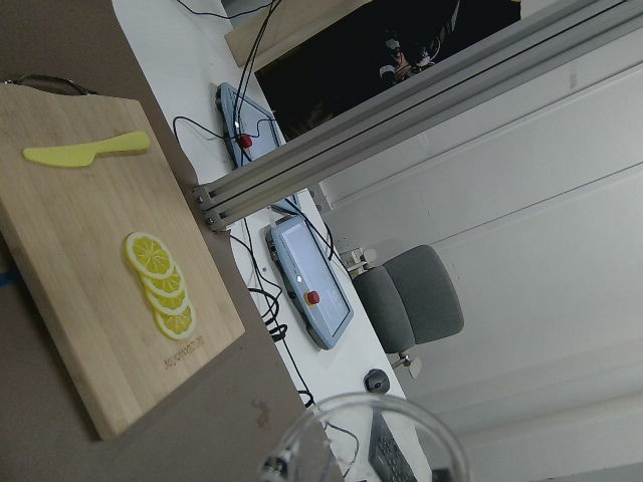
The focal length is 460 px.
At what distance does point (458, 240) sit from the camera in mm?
2475

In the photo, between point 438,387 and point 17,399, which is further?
point 438,387

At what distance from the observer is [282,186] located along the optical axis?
59.7 cm

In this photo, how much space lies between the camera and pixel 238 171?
2.010ft

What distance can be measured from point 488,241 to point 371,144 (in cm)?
204.8

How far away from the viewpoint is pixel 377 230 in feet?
8.530

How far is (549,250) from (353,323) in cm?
153.2

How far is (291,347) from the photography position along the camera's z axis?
3.036ft

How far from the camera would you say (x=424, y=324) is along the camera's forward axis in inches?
85.02

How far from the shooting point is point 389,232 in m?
2.582

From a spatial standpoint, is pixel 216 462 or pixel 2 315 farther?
pixel 216 462

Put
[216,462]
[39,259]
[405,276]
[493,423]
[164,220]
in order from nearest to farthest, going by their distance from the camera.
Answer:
[39,259] → [216,462] → [164,220] → [405,276] → [493,423]

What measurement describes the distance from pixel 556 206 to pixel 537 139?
34.5cm

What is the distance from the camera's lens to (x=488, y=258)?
2452 millimetres

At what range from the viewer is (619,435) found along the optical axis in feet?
6.536

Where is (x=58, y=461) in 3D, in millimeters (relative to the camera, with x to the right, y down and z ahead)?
(-204, 172, 357)

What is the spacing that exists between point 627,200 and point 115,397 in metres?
2.434

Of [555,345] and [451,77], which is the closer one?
[451,77]

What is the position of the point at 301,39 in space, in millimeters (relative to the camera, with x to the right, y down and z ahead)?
(-55, -530, 1232)

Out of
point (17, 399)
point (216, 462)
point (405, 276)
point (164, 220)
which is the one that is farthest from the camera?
point (405, 276)

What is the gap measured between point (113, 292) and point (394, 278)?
1845 millimetres

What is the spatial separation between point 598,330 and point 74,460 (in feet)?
8.456

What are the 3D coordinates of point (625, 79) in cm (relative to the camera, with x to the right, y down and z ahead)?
(135.8, -71.7, 207.6)
